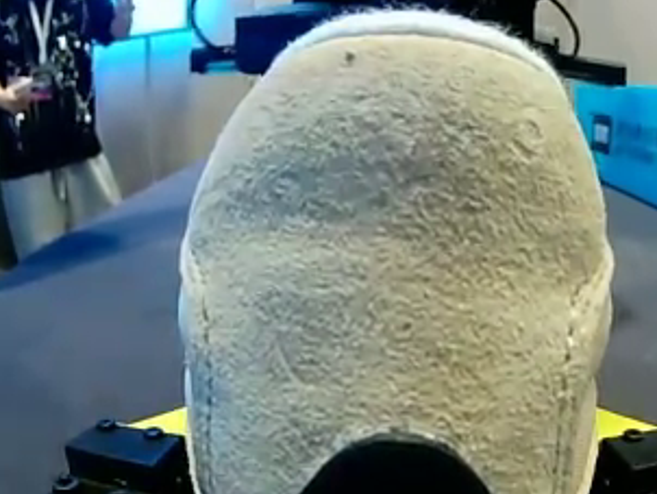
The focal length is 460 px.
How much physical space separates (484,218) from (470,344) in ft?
0.05

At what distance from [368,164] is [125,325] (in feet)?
0.76

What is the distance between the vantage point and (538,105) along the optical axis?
0.188 feet

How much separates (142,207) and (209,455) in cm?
48.8

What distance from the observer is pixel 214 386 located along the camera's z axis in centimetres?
6.4

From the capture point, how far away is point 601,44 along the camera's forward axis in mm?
1526

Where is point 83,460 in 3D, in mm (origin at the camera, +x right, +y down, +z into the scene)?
(-52, 43, 77)

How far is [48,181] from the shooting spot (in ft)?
4.08

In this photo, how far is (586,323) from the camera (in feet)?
0.19

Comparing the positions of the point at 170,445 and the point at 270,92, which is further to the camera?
the point at 170,445

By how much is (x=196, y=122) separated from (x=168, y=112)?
0.14 metres

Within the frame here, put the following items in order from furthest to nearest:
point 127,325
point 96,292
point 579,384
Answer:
point 96,292, point 127,325, point 579,384

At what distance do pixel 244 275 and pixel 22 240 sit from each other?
1.54m

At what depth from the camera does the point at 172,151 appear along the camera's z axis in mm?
1956

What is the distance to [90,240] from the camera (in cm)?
39.6

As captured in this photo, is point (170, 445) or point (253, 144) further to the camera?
point (170, 445)

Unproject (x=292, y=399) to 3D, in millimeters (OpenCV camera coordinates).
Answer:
(-5, 20, 59)

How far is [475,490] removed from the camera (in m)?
0.05

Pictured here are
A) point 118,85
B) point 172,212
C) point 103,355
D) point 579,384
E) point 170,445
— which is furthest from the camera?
point 118,85

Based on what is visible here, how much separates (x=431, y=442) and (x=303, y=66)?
0.05 m

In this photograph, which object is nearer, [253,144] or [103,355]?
[253,144]

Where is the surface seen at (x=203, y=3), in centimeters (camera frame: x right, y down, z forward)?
(-58.7, -106.0, 177.3)

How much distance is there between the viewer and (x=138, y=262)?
34.0 centimetres
